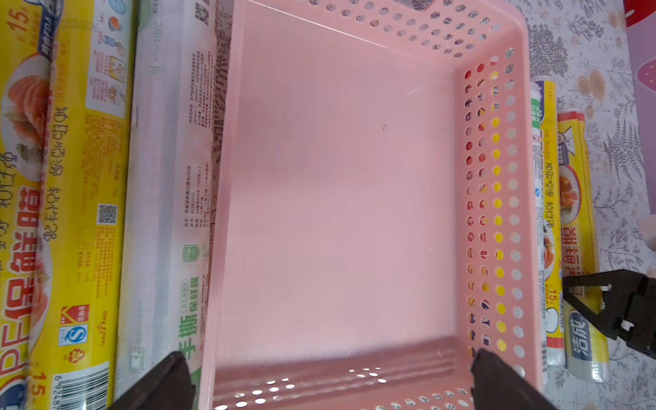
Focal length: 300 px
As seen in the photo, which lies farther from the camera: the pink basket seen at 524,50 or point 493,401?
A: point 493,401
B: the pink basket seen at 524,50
B
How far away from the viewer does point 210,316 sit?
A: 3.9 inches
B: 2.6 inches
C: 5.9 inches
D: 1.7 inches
C
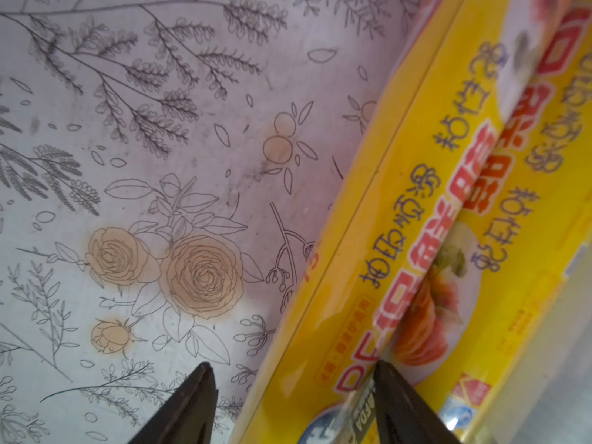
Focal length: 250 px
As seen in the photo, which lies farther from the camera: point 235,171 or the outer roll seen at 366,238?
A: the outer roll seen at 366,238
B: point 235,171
B
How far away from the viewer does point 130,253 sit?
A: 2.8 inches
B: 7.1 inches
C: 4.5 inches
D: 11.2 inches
C
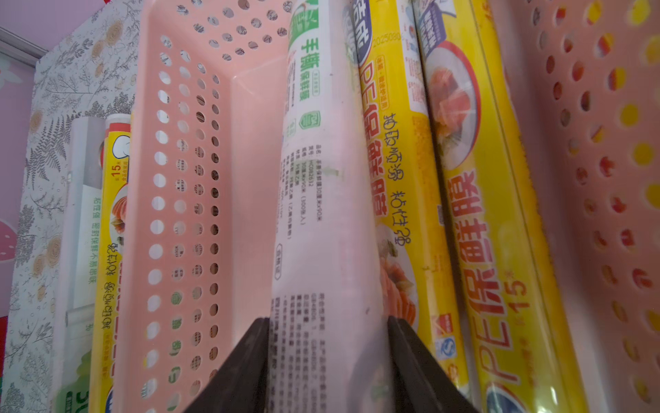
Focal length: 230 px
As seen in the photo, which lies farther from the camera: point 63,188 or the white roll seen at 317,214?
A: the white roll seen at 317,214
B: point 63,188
B
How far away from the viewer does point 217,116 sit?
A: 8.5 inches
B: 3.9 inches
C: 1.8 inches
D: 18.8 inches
A
